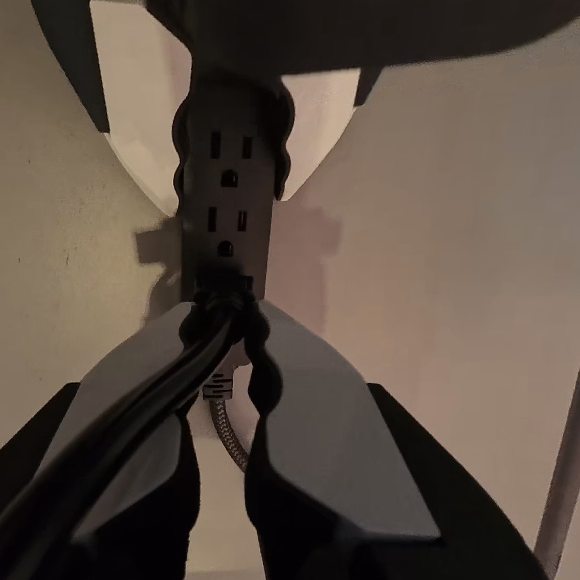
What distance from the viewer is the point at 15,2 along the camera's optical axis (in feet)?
0.521

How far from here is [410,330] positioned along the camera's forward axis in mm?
242

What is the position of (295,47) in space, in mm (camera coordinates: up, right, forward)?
(21, 0, 40)

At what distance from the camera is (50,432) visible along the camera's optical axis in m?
0.072

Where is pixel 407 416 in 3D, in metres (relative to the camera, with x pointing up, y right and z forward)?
(-0.027, 0.024, 0.088)

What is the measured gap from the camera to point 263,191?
17.8cm

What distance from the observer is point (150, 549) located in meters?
0.064

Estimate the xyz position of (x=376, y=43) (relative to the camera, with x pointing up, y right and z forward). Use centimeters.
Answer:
(2.2, 0.7, 4.1)

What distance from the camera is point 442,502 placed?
0.230 ft

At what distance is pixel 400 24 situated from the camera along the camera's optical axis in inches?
1.57

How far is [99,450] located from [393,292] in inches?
7.40

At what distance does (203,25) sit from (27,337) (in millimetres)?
199

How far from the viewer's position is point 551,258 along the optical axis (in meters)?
0.253

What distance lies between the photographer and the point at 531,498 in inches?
11.83

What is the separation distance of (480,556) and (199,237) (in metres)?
0.146
